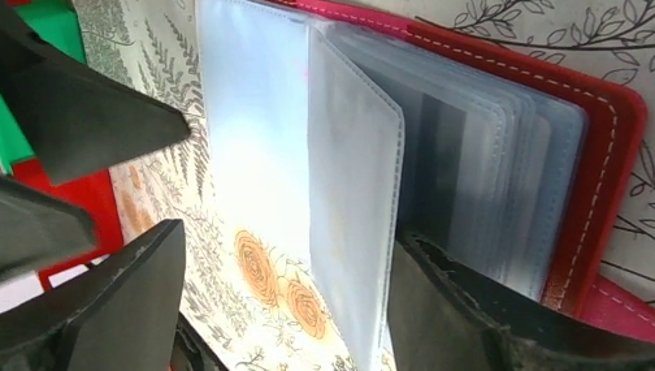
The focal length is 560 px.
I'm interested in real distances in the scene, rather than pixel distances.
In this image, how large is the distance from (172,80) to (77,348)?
22.8 cm

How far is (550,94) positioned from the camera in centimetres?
11.5

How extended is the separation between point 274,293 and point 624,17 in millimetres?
200

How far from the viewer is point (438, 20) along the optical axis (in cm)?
13.4

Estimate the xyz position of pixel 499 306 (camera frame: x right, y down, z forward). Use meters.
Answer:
(0.026, 0.019, 0.090)

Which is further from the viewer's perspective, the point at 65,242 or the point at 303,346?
the point at 303,346

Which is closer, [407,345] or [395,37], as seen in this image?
[407,345]

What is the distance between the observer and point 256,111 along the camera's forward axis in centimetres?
20.2

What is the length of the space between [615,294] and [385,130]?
59 millimetres

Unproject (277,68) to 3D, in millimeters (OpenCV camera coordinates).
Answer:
(-16, -38, 179)

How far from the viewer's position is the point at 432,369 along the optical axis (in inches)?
3.97

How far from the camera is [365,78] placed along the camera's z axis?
5.40 inches

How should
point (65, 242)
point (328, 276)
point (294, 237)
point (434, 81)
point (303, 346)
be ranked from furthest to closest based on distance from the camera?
point (303, 346) → point (294, 237) → point (328, 276) → point (65, 242) → point (434, 81)

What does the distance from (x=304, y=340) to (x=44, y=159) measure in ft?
0.469

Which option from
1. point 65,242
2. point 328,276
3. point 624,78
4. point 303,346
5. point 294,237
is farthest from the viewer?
point 303,346

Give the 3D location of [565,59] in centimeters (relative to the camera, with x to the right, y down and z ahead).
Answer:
(4.6, -2.5, 11.3)

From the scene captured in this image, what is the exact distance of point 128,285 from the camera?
0.317 feet

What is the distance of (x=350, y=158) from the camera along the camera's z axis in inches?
5.94

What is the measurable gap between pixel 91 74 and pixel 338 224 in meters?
0.131

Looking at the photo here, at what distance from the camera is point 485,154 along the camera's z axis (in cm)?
12.1

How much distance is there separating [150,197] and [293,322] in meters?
0.176

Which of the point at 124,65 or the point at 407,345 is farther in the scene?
the point at 124,65

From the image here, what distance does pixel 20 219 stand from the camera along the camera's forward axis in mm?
148
